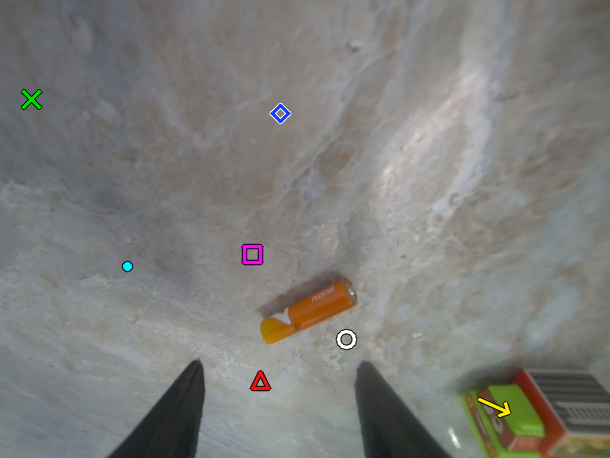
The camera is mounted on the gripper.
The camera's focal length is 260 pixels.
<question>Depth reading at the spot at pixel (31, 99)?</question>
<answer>2.5 in.</answer>
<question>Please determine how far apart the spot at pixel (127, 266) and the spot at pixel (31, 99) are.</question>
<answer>2.3 in.</answer>
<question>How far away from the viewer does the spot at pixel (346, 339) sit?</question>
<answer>4.9 in.</answer>
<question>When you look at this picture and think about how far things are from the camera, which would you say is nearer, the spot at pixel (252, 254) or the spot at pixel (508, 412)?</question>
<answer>The spot at pixel (252, 254).</answer>
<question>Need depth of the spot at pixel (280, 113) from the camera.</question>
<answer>2.6 in.</answer>
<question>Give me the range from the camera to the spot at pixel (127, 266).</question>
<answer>3.9 in.</answer>
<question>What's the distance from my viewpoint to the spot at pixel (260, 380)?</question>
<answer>5.9 in.</answer>
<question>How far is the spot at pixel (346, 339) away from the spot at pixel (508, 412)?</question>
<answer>3.1 in.</answer>
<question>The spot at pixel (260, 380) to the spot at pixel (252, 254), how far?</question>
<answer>3.7 in.</answer>
